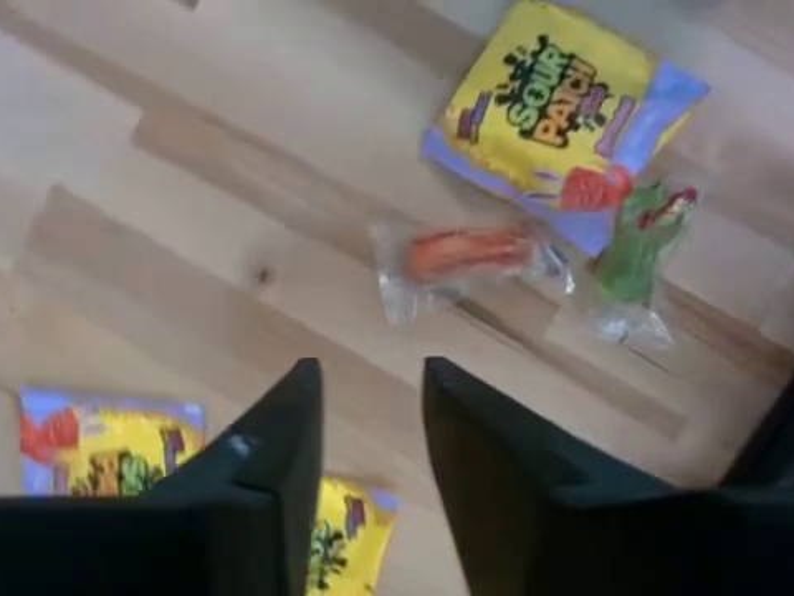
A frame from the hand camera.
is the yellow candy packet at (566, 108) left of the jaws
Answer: no
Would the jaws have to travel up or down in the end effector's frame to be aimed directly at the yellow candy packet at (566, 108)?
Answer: up
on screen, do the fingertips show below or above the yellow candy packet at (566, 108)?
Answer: below
